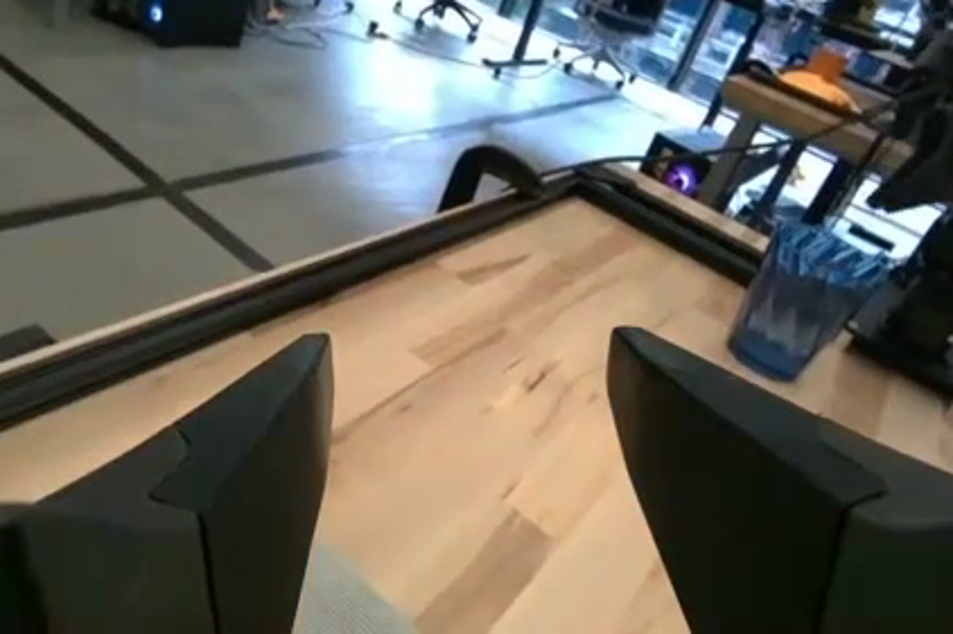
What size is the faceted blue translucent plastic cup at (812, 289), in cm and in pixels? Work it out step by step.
Actual size ≈ 13.3 cm
Opposite edges: (771, 375), (838, 237)
Apparent size = √((838 - 771)² + (375 - 237)²) = 153 px
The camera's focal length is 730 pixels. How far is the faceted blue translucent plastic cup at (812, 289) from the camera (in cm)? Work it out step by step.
Distance = focal length · actual size / apparent size = 730 · 13.3 / 153 = 63.5 cm
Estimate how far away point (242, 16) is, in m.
3.433
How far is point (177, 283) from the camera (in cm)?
185.0
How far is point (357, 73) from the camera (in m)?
3.712
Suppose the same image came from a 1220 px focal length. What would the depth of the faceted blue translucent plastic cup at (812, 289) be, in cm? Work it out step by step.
Distance = focal length · actual size / apparent size = 1220 · 13.3 / 153 = 106.1 cm
